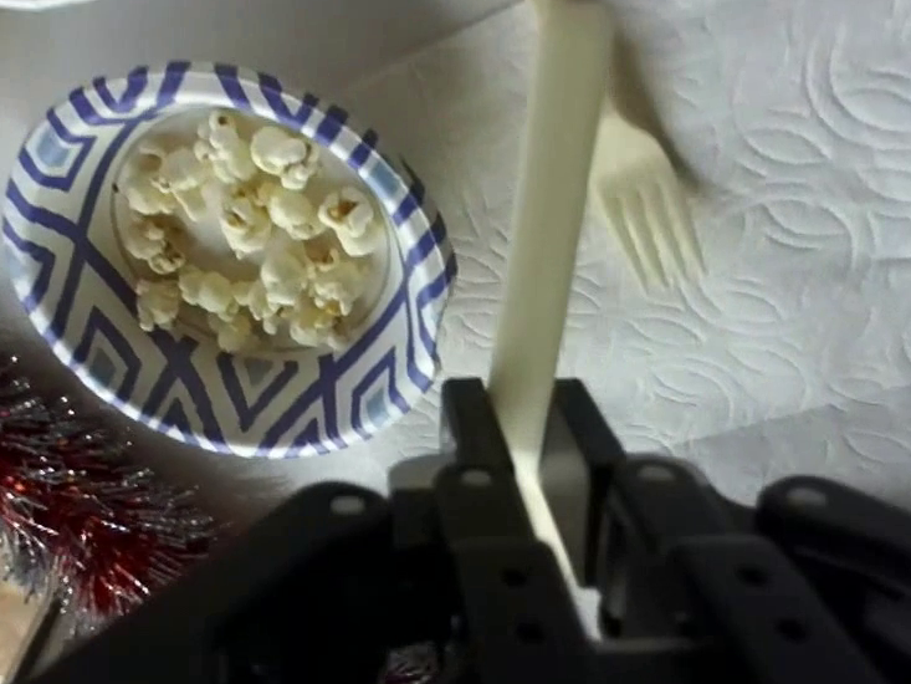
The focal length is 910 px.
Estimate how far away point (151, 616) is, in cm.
9.9
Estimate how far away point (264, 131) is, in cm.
29.5
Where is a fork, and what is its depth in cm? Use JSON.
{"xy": [643, 200], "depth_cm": 28.5}
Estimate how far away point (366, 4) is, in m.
0.270
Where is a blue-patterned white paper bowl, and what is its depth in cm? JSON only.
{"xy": [279, 403], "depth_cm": 33.7}
